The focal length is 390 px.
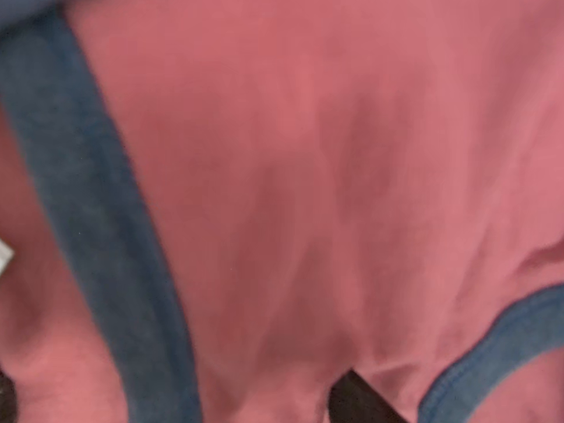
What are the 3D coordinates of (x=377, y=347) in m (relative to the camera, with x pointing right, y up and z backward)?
(0.022, -0.031, -0.110)

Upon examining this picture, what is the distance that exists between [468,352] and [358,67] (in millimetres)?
87

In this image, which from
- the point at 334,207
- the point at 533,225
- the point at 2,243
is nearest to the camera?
the point at 2,243

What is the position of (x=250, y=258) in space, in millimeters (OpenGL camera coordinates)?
(-8, -10, -93)

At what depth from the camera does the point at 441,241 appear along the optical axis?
101 mm

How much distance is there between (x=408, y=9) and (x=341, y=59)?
15 millimetres

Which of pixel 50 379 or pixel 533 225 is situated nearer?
pixel 50 379

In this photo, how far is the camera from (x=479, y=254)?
116mm

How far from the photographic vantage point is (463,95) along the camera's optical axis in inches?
3.55

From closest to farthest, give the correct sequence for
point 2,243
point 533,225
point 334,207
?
point 2,243, point 334,207, point 533,225

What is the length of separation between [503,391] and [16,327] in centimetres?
14.0

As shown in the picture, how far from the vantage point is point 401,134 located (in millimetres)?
88

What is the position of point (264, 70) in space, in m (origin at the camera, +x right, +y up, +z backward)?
(-0.004, 0.026, -0.075)

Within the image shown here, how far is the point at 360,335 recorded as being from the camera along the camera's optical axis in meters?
0.108

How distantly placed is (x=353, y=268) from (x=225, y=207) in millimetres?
35

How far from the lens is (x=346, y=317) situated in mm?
105

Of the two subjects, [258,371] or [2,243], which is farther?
[258,371]

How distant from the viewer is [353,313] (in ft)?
0.346

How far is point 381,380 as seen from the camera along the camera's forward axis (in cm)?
11.9

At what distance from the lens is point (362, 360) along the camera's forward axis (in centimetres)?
11.1

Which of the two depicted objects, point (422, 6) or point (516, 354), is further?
point (516, 354)

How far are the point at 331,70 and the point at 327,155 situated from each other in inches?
0.68
